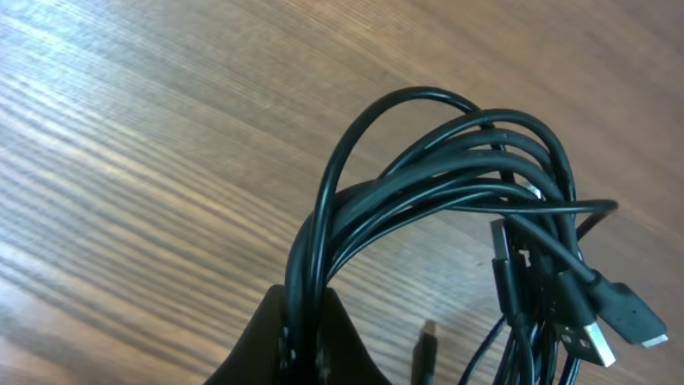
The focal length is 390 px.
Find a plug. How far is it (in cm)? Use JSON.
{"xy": [621, 308], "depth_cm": 11.8}
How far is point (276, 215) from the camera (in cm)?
25.3
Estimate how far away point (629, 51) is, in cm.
32.5
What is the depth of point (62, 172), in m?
0.222
